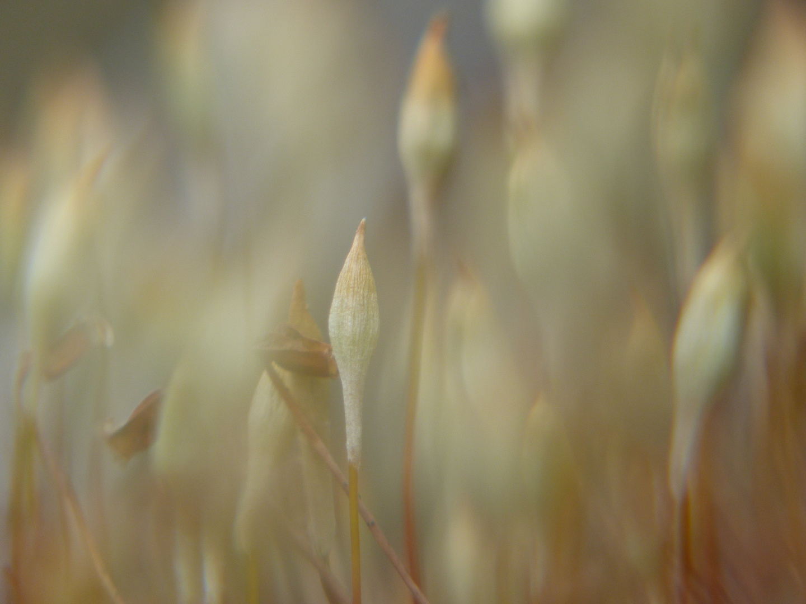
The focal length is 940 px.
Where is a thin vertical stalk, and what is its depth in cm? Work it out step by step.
Pixel: (415, 358)
Endpoints: (412, 577), (421, 184)
Span in the image = sqrt((421 - 412)^2 + (577 - 184)^2) = 393 px
Actual span: about 1.2 cm
Depth = focal length * actual span / span in the image = 940 * 1.2 / 393 = 2.9 cm
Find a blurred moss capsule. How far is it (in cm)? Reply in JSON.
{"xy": [319, 421], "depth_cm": 2.6}
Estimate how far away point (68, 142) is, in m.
0.04
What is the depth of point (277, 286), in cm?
3.3
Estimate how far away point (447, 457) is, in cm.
3.2
